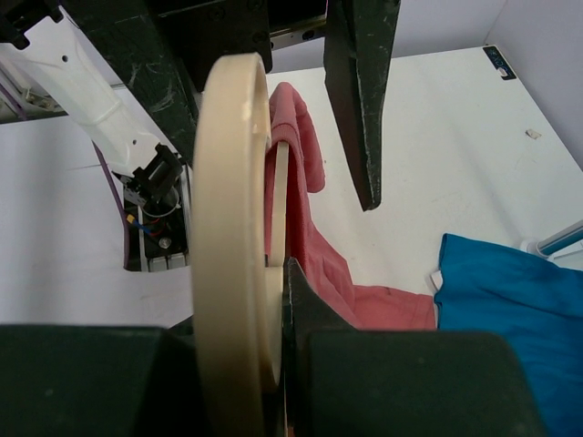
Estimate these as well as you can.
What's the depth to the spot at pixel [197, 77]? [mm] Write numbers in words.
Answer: One hundred fifty-nine millimetres.
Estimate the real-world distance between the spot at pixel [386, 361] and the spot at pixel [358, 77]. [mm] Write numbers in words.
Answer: One hundred twelve millimetres.
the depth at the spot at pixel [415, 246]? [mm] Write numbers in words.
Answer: Six hundred twelve millimetres.
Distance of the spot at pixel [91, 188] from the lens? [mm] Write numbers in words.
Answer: Six hundred forty-eight millimetres.
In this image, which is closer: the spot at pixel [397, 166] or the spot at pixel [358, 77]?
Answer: The spot at pixel [358, 77].
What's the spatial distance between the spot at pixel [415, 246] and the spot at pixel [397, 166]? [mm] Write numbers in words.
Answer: One hundred sixty-seven millimetres.
